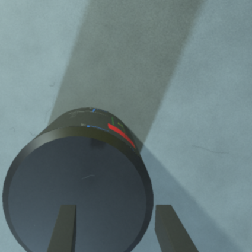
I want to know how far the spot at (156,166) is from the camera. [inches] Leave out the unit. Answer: 11.2
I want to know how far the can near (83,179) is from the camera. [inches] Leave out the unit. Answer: 6.7
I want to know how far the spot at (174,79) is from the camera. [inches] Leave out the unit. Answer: 10.8
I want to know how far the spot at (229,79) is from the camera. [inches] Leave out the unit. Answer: 10.9
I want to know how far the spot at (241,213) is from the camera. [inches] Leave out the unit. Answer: 11.5
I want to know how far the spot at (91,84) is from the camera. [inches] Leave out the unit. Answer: 10.7
